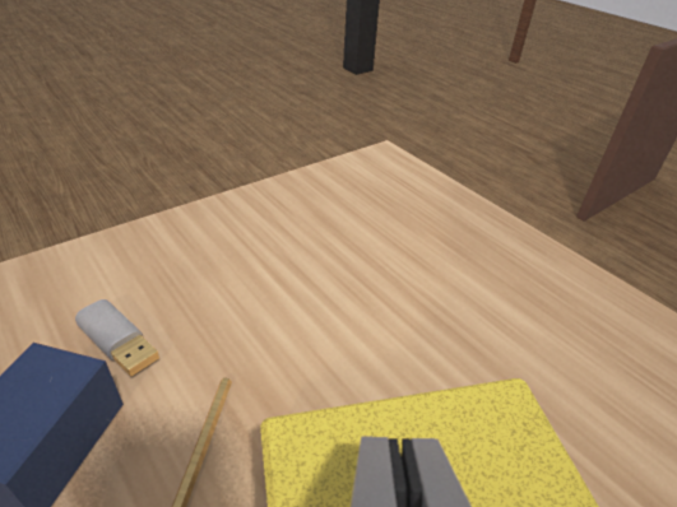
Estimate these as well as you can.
Prompt: Report the depth value at the block at pixel <31, 431>. I need it in cm.
Response: 13.7

Prompt: What's the camera depth reading for the sponge at pixel <477, 443> (cm)?
Response: 13.8

Prompt: What's the distance to pixel <31, 131> from the camera position (cm)?
Response: 187.7

Prompt: Tell me if pixel <533, 110> is nearer to the camera than 600 centimeters. Answer yes or no.
Response: yes

Prompt: How far is pixel <186, 66> from me, looking through this camera (cm)?
Response: 249.8

